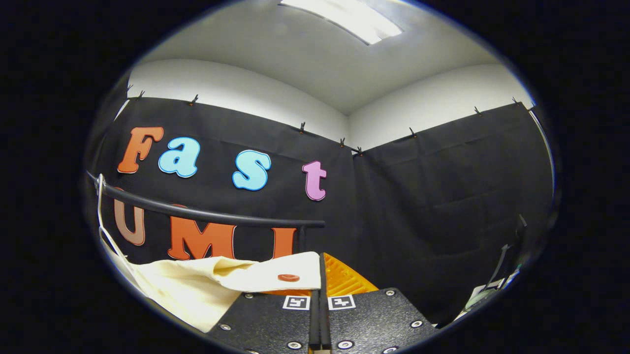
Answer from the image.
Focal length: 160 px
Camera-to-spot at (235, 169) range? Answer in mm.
744
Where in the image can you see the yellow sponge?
yellow sponge not found
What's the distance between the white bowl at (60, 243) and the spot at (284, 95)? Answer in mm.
no white bowl in view
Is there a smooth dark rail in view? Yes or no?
yes
